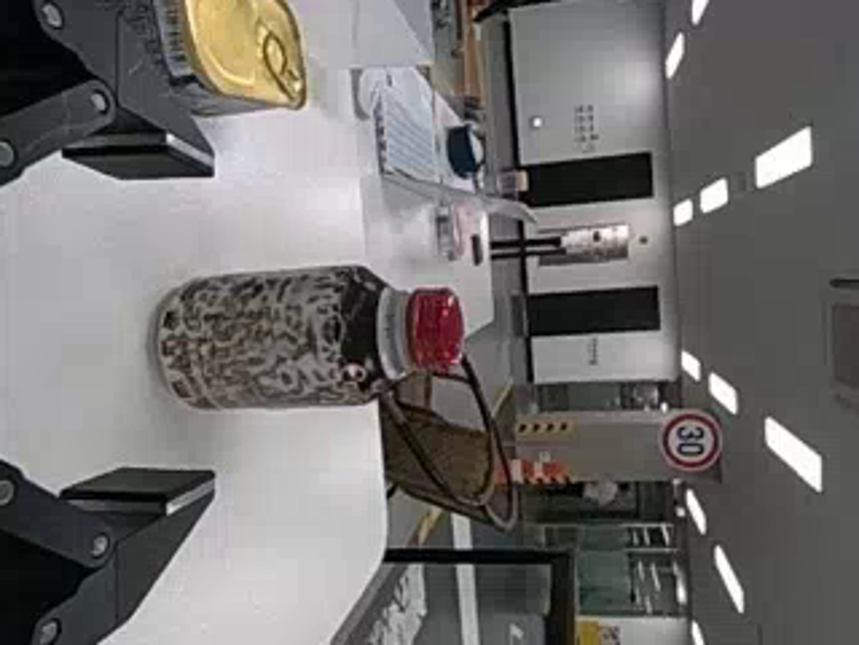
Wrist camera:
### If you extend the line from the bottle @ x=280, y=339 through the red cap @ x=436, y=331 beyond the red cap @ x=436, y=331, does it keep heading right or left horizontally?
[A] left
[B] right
B

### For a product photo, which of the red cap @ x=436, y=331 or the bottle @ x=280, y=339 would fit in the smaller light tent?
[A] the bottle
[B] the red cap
B

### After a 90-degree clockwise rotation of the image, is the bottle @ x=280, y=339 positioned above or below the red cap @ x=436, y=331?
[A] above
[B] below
A

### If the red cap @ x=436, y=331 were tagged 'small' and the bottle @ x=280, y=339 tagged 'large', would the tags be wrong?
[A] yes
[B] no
B

